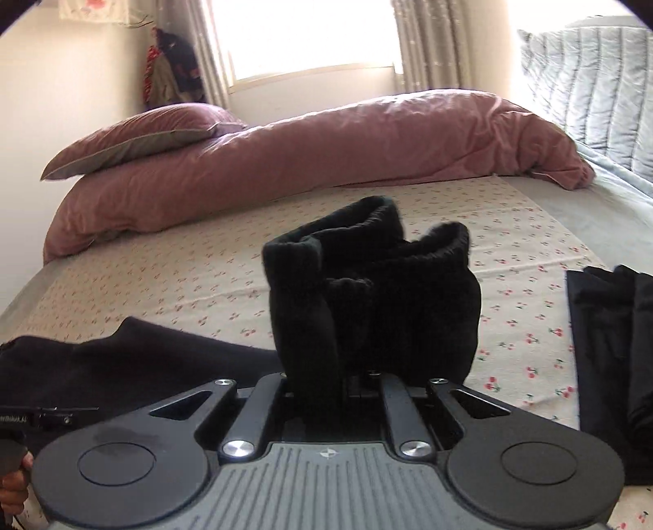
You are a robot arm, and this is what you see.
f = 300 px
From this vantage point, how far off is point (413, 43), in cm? About 172.6 cm.
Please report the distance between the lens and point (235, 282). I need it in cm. About 44.7 cm.
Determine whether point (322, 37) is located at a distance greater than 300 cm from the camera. No.
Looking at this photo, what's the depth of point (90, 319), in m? About 0.431 m.
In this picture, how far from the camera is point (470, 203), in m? About 0.562 m.
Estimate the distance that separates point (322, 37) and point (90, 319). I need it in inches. About 97.5 in.
